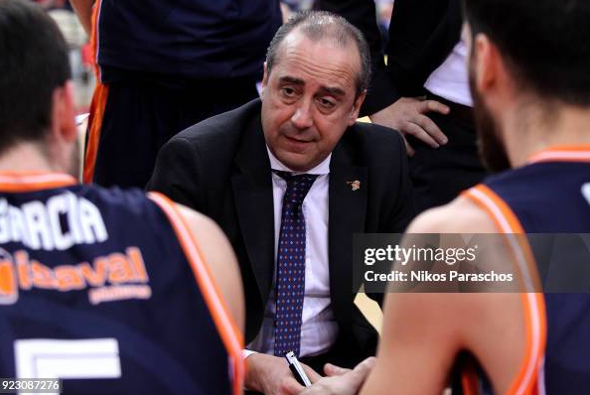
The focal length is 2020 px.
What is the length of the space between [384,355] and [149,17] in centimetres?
337

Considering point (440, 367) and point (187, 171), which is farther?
point (187, 171)

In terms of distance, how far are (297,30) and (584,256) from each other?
2.53 m

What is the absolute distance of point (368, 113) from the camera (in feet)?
20.8

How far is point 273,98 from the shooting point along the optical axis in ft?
18.1

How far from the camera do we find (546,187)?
10.3ft

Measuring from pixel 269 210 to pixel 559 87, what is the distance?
2143 millimetres

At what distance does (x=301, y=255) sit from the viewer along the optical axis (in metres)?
5.36

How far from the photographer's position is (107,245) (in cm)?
311

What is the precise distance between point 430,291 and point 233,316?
32 cm

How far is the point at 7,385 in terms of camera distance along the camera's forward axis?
2.96 metres

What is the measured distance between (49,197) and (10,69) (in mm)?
222

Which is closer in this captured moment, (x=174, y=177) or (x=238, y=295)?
(x=238, y=295)

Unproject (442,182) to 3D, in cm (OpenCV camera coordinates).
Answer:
(45, -5, 616)

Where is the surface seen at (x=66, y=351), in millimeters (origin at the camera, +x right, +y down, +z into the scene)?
(-339, 229, 2987)

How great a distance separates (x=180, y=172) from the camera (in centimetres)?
531

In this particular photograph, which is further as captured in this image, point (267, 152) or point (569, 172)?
point (267, 152)

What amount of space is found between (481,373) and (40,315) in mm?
729

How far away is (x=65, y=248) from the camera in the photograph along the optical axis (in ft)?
10.1

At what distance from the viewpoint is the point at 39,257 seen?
3.06 m

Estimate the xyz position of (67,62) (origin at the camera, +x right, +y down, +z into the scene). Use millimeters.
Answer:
(-377, -224, 3330)
